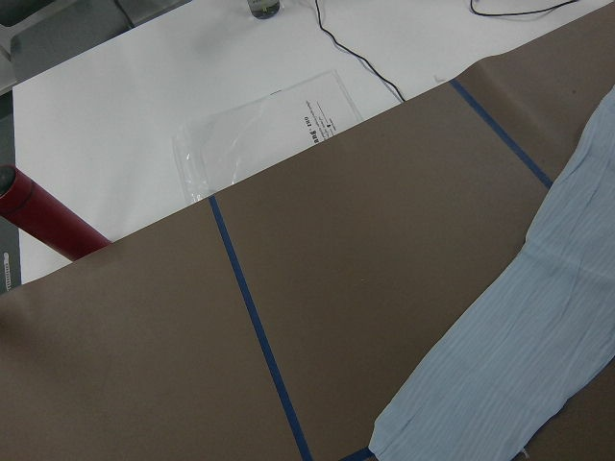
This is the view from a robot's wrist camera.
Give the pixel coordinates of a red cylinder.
[42, 222]
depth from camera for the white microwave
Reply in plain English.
This image doesn't seem to have a white microwave in it.
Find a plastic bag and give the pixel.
[260, 125]
